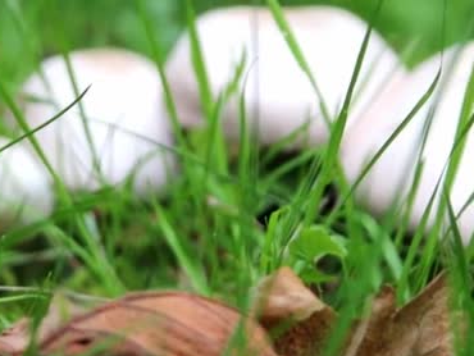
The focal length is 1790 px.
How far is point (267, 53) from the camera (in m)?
0.559
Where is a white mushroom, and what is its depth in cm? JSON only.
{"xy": [278, 71], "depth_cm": 55.5}
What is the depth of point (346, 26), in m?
0.569
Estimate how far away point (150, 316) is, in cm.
36.1
